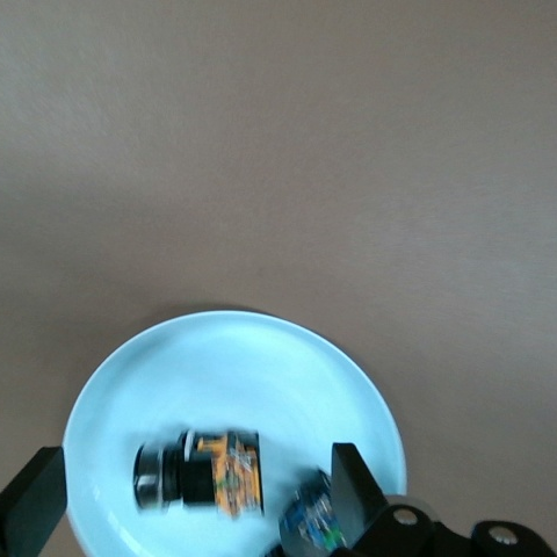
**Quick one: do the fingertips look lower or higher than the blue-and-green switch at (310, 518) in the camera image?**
Higher.

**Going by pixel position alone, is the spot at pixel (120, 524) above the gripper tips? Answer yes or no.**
No.

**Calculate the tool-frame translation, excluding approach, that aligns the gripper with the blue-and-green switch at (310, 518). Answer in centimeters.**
Right 5.2 cm, down 6.6 cm.

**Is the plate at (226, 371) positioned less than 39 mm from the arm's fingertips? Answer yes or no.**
No.

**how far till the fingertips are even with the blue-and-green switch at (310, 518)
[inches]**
Approx. 2.5 in.

